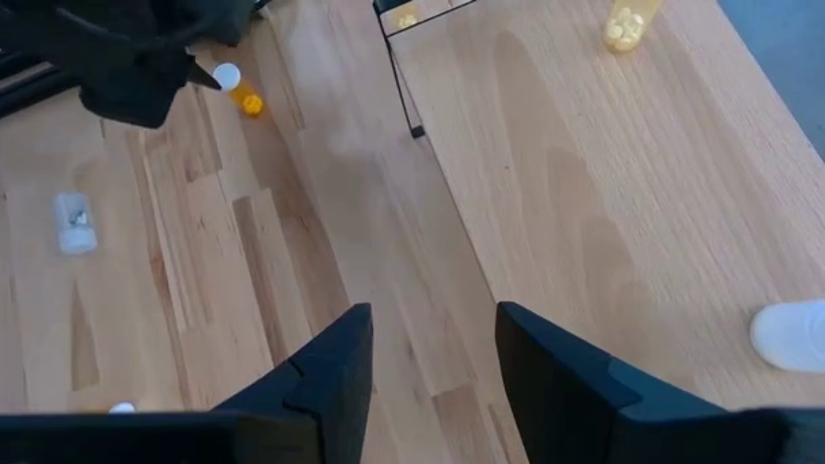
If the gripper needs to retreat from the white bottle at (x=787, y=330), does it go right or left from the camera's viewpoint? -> Left.
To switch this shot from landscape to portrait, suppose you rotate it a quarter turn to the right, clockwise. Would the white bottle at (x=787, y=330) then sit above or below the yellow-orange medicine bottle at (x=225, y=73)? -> Below.
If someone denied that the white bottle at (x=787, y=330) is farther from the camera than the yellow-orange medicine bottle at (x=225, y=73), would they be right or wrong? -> Right.
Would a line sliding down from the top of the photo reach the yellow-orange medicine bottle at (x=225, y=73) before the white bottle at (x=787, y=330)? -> Yes.
